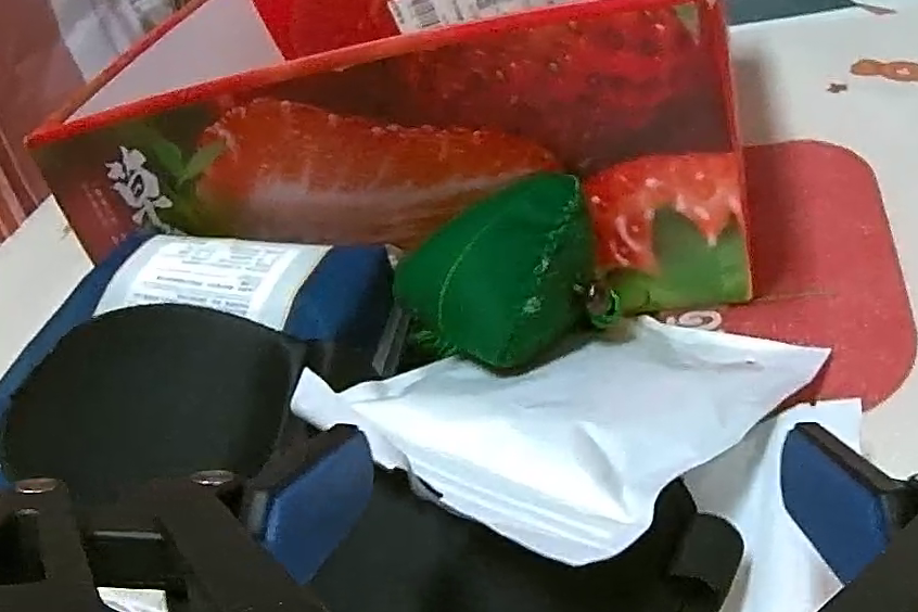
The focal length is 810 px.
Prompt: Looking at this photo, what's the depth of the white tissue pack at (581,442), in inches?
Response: Maybe 7.9 in.

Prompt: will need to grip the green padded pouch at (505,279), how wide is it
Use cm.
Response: 6.5 cm, roughly.

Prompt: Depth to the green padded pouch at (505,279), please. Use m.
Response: Roughly 0.248 m.

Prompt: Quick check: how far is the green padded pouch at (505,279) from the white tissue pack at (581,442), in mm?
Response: My estimate is 66 mm.

